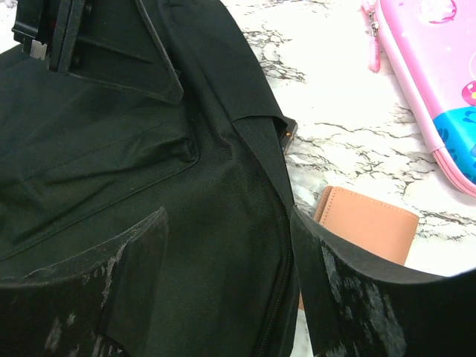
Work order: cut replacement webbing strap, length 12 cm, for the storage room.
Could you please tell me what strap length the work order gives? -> 12 cm
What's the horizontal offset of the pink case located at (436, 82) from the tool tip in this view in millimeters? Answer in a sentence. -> Compared with the fingertips, the pink case located at (436, 82) sits off to the side by 165 millimetres right.
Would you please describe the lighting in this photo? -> The scene is brightly and fairly evenly lit.
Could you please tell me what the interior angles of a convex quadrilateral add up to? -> The interior angles of a convex quadrilateral add up to 360 degrees.
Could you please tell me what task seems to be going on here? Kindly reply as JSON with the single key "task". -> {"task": "handling or picking up a black fabric item on a tabletop"}
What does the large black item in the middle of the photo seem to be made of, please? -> Fabric
